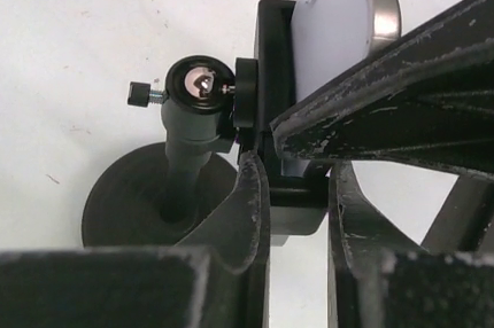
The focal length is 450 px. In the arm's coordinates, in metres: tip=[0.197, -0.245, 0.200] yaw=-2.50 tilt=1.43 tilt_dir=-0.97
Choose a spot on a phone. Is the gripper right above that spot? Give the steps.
Phone: pixel (347, 8)
Going straight down, the gripper lands at: (303, 156)
Gap right in the picture: about -0.004 m
Gap up in the picture: about 0.018 m
Picture right, in the arm's axes = (cos(yaw), sin(yaw)) = (cos(-2.50), sin(-2.50)) = (-0.801, -0.598)
Picture up, in the arm's axes = (-sin(yaw), cos(yaw)) = (0.598, -0.801)
Move = gap right * picture right + gap up * picture up = -0.004 * (-0.801, -0.598) + 0.018 * (0.598, -0.801) = (0.014, -0.012) m
New position = tip + move = (0.197, -0.245) + (0.014, -0.012) = (0.211, -0.257) m
Length of the move = sqrt(0.014^2 + (-0.012)^2) = 0.018 m
Lined up (within 0.02 m)? 0.018 < 0.02, so yes
